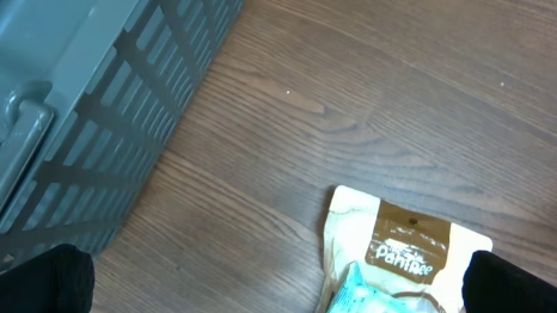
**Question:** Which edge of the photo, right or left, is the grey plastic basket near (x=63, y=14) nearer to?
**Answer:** Left.

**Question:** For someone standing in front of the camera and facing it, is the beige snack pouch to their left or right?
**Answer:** Left.

